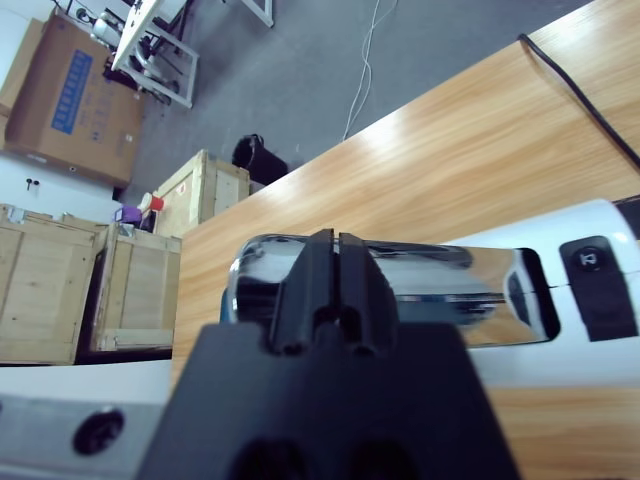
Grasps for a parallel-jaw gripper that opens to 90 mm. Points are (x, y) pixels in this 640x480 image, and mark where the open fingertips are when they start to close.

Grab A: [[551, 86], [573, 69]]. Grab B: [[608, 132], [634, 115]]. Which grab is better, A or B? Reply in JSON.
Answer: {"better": "A", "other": "off_balance"}

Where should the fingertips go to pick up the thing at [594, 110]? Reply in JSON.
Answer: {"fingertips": [[553, 88], [577, 73]]}

